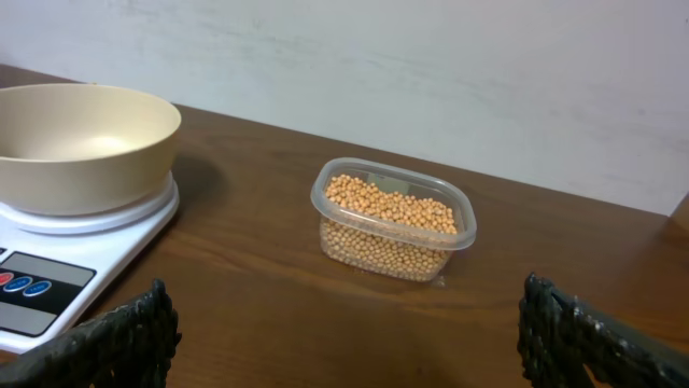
Along the image's vertical axis, the bowl located at 87,134 is displaced from the white scale located at 66,253 in this direction: up.
Compared with the white scale located at 66,253, the jaws are further to the right in the image.
Relative to the bowl located at 87,134, the gripper is on the right.
